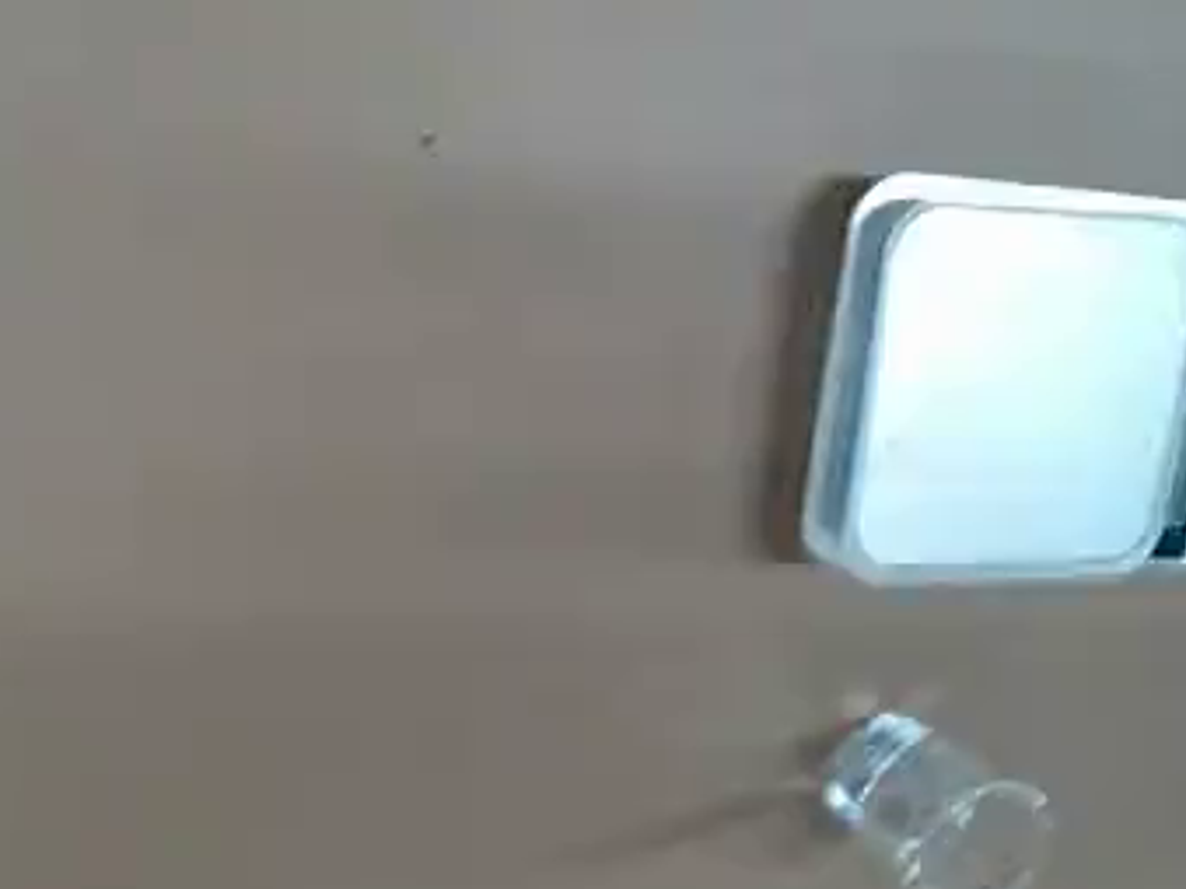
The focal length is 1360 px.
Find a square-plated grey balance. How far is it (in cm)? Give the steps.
Location: (1030, 379)
Edge pixels: (1029, 580), (1067, 190)
Size in pixels = sqrt((1067 - 1029)**2 + (580 - 190)**2) = 392 px
Physical size ~ 14.9 cm
Depth = focal length * physical size / size in pixels = 1360 * 14.9 / 392 = 51.7 cm
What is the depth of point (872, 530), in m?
0.504
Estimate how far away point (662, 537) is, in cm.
52.3
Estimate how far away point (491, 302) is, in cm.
48.2
